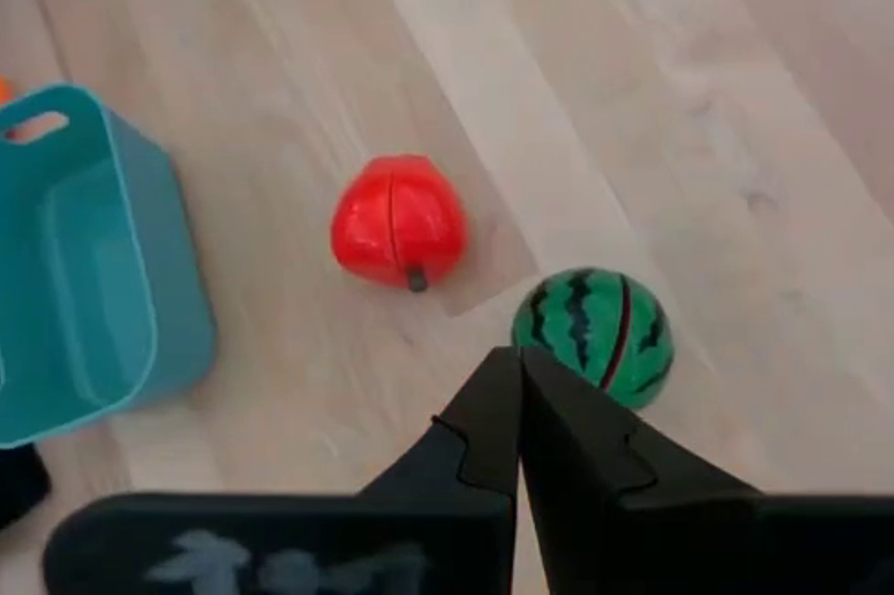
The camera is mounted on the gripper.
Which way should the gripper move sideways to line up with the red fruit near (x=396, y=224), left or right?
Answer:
Left
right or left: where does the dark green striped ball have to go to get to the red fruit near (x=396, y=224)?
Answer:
Left
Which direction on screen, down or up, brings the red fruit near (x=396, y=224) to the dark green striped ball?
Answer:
Down
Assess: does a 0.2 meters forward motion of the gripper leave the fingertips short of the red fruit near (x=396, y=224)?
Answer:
No
